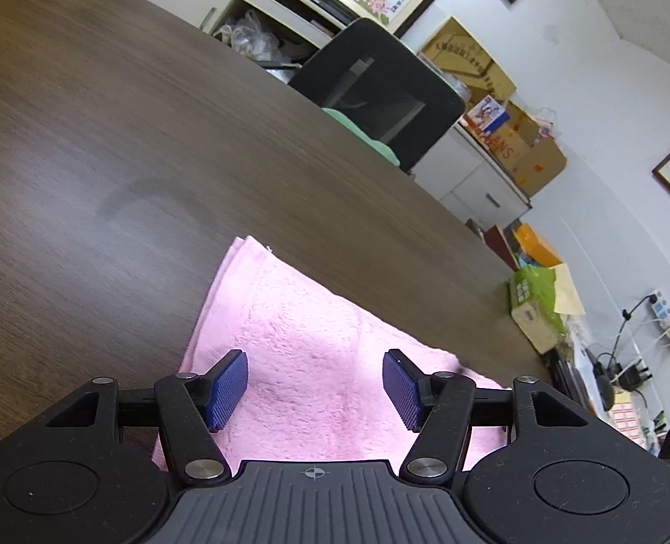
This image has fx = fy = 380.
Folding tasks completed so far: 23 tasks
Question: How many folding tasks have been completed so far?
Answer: A total of 23 folding tasks have been completed so far.

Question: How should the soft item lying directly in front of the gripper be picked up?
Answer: Pinch a folded edge gently and lift slowly.

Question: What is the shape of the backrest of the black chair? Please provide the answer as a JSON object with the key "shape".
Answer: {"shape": "rounded rectangle"}

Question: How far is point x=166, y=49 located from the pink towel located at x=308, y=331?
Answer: approx. 31.4 cm

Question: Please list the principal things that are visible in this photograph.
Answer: The photograph shows a folded pink cloth on a dark wooden table, a black gripper with blue pads, a black chair, cardboard boxes, a white cabinet and framed items on the wall.

